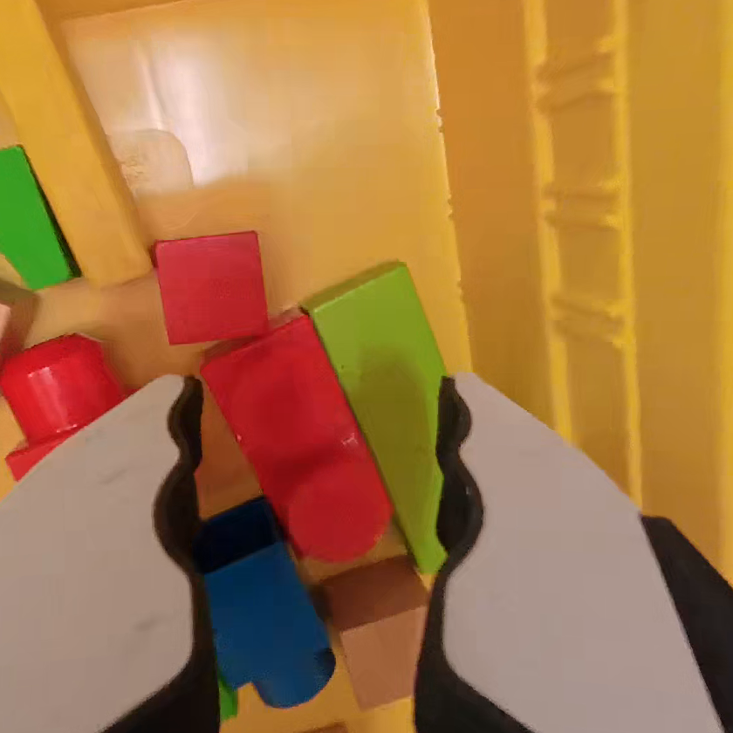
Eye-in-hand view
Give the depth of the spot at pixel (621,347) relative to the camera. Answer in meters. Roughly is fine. Approximately 0.14 m.
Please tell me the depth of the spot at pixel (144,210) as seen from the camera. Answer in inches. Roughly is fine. 7 in.
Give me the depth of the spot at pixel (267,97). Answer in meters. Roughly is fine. Maybe 0.19 m.
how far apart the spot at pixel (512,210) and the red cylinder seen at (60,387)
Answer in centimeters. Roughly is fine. My estimate is 12 cm.
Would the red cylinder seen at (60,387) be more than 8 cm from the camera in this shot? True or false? true
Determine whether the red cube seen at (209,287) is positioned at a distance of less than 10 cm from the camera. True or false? false
